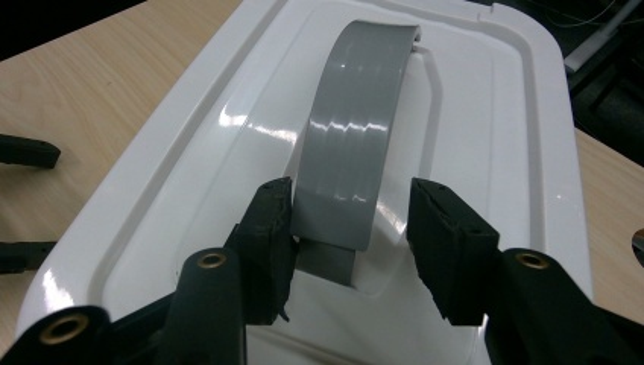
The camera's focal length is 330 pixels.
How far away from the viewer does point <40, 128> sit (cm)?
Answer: 28.4
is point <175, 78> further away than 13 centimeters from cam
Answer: Yes
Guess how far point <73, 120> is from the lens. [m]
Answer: 0.291
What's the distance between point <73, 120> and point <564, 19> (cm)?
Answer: 206.3
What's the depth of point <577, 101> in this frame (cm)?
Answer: 128.1
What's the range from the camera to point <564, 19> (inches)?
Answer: 63.1
